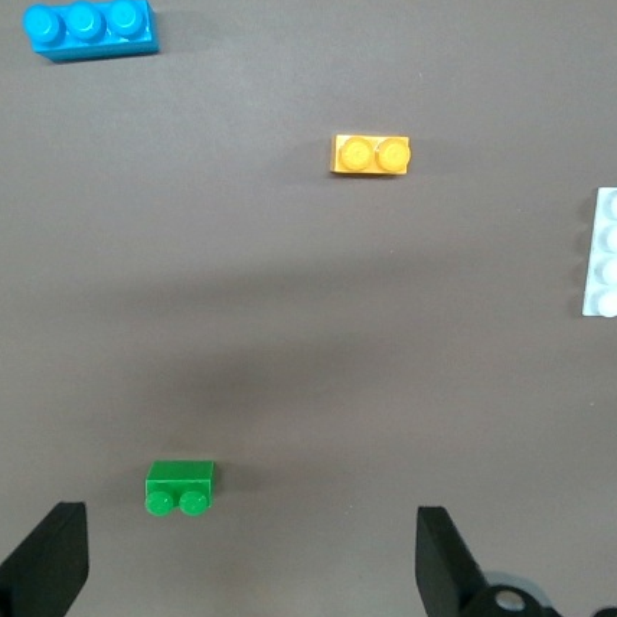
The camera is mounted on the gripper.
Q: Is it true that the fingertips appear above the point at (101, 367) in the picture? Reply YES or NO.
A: NO
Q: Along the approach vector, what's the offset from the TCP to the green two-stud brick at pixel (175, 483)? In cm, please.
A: 36.8 centimetres
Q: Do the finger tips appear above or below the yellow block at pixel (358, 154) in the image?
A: below
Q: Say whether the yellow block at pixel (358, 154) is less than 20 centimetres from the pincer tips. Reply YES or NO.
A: NO
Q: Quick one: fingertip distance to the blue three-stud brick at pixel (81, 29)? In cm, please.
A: 39.7 centimetres
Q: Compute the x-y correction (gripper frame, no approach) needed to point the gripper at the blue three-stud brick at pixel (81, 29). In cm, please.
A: left by 14.7 centimetres, up by 24.7 centimetres
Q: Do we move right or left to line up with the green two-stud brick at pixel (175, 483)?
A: left
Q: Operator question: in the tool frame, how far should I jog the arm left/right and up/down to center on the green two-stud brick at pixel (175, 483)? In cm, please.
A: left by 10.2 centimetres, down by 14.4 centimetres
